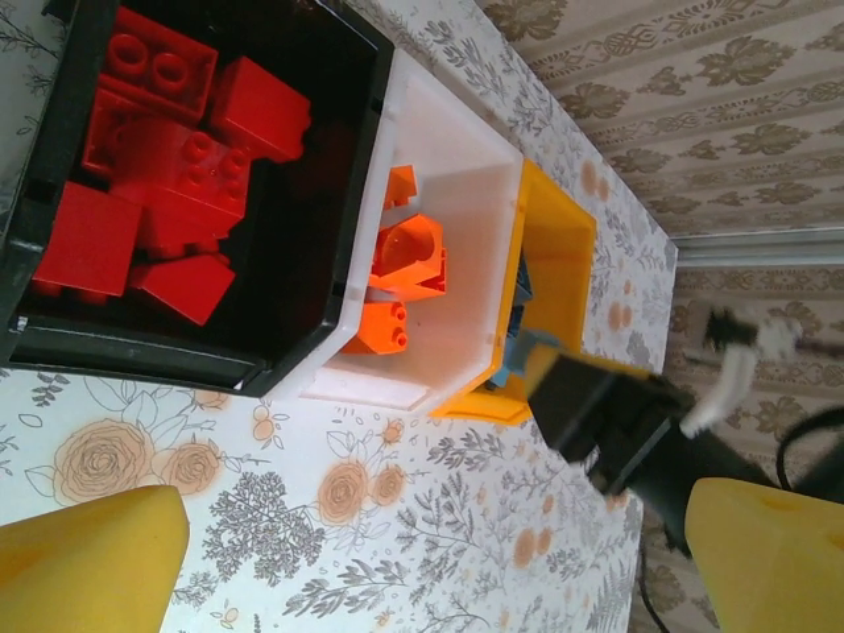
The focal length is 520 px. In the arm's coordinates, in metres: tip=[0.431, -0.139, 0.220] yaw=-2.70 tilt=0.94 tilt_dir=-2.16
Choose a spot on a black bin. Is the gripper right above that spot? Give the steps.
Black bin: at (288, 251)
Spot straight below the gripper: (90, 392)
Error right in the image ≈ 0.075 m
Error up in the image ≈ 0.064 m
Image right, in the arm's axes = (cos(yaw), sin(yaw)) = (cos(-2.70), sin(-2.70)) = (-0.904, -0.427)
Image up, in the arm's axes = (-sin(yaw), cos(yaw)) = (0.427, -0.904)
Move = error right × image right + error up × image up = 0.075 × (-0.904, -0.427) + 0.064 × (0.427, -0.904) = (-0.040, -0.090) m
Target = tip + move = (0.431, -0.139) + (-0.040, -0.090) = (0.391, -0.229) m
Distance to move = √((-0.040)² + (-0.090)²) = 0.098 m
Lined up (within 0.02 m)? 0.098 ≥ 0.02, so no
